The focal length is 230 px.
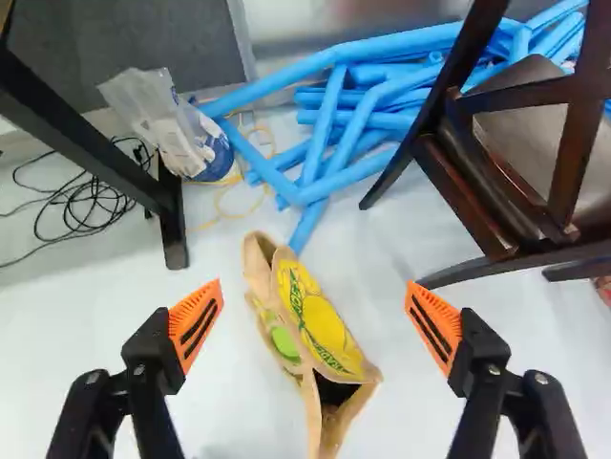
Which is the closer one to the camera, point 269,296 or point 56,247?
point 269,296

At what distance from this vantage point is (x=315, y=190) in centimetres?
71.2

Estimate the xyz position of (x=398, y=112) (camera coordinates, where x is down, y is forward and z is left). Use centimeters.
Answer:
(-49.0, 88.2, -32.8)

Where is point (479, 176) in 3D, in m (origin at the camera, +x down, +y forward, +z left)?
(-0.119, 0.435, -0.318)

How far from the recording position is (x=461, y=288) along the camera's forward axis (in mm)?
814

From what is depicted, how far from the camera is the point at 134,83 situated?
1.920ft

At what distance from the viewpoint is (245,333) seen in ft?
2.423

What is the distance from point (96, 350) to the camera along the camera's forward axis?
0.700m

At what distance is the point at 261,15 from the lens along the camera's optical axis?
69.5 centimetres

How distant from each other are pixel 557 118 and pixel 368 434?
0.899 m

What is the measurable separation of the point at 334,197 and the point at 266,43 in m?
0.576

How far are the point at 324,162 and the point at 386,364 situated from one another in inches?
27.87

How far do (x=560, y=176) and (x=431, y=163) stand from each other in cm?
24.7

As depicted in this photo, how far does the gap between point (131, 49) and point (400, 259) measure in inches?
43.15

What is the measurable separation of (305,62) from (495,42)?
748mm

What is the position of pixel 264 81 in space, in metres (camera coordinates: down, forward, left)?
(-0.565, 0.817, 0.177)

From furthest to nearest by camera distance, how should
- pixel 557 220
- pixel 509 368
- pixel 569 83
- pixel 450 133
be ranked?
pixel 509 368
pixel 450 133
pixel 557 220
pixel 569 83

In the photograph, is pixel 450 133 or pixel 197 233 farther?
pixel 197 233

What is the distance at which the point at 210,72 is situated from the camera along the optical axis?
0.800 m

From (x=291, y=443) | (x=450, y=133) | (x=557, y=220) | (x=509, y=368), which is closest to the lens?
(x=557, y=220)

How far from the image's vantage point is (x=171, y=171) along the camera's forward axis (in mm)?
801

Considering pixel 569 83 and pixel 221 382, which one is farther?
pixel 221 382

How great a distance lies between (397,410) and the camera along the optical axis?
27.31 inches
